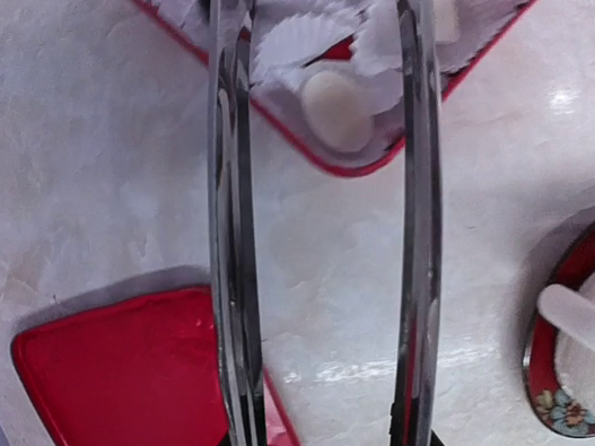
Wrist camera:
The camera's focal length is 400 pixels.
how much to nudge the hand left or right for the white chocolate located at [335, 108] Right: 0.2 in
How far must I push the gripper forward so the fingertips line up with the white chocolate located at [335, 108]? ~4.6 in
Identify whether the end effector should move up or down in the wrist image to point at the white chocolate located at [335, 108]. Up
